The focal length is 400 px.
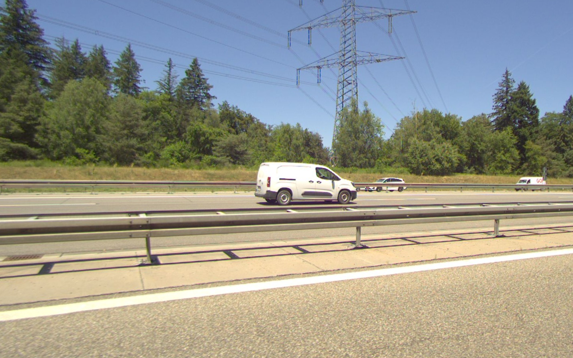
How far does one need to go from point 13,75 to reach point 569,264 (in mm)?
81266

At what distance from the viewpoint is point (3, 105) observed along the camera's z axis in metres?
66.8

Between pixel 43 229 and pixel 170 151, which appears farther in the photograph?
pixel 170 151

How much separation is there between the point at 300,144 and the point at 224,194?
62.3 metres

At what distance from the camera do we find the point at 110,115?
230ft

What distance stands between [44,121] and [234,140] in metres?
28.6

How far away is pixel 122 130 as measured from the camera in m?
68.9

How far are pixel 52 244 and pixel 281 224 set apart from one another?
421 cm

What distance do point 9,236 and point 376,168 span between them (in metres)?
71.9

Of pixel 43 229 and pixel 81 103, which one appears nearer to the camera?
pixel 43 229

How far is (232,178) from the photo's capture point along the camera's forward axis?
1631 cm

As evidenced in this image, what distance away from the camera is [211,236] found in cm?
847

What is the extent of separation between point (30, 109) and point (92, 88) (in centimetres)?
1041

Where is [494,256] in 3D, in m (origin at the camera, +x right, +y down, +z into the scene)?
(3.69, 1.34, 6.72)

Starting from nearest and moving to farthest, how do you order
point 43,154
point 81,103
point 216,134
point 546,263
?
1. point 546,263
2. point 43,154
3. point 81,103
4. point 216,134

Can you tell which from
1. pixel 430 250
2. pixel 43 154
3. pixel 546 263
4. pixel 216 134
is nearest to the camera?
pixel 546 263

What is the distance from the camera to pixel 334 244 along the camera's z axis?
7.87m

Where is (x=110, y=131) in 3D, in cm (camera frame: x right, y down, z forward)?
(-2969, -787, 7078)

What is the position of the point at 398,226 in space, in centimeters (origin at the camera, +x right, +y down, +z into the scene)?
(297, 121, 1025)

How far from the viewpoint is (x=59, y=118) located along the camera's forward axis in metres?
63.7

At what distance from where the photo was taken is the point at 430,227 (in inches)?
404

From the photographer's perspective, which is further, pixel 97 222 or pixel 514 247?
pixel 514 247

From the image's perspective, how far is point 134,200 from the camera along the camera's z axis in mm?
16952
